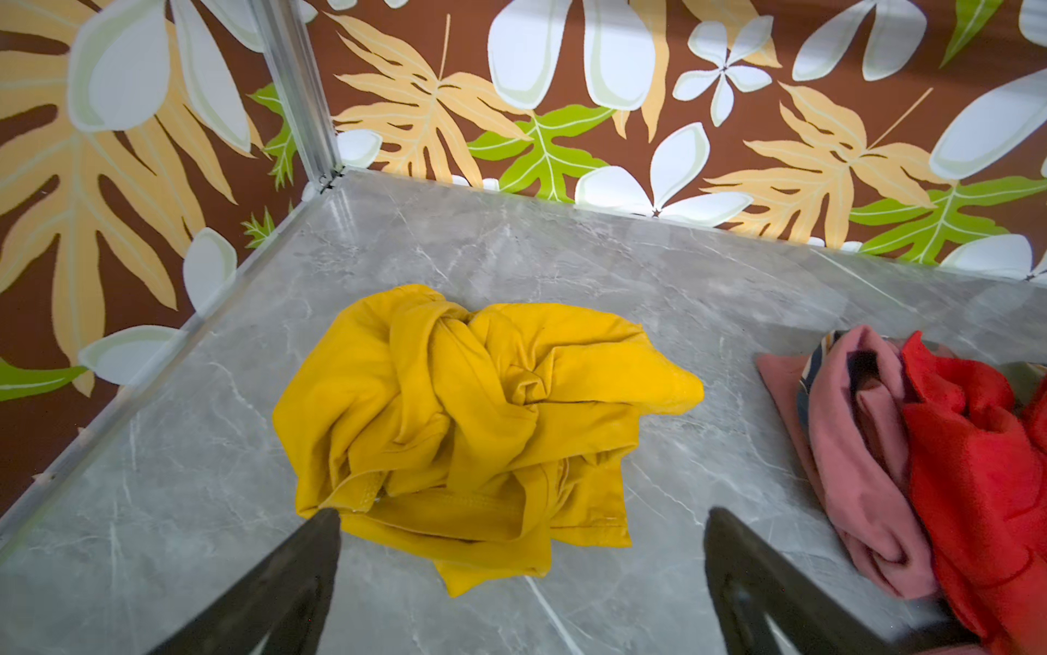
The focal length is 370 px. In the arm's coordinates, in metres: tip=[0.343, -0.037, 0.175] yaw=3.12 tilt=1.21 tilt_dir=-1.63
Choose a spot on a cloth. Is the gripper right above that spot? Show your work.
Cloth: at (482, 419)
Spot straight below the gripper: (492, 621)
Gap right in the image ≈ -0.012 m
Gap up in the image ≈ 0.074 m
Image right, in the arm's axes = (cos(yaw), sin(yaw)) = (cos(3.12), sin(3.12)) = (-1.000, 0.022)
Image up, in the arm's axes = (-sin(yaw), cos(yaw)) = (-0.022, -1.000)
Move = gap right × image right + gap up × image up = -0.012 × (-1.000, 0.022) + 0.074 × (-0.022, -1.000) = (0.010, -0.074) m
Target = tip + move = (0.343, -0.037) + (0.010, -0.074) = (0.353, -0.111) m
Length of the move = √(0.010² + (-0.074)²) = 0.075 m
Lined up (within 0.02 m)? 0.075 ≥ 0.02, so no
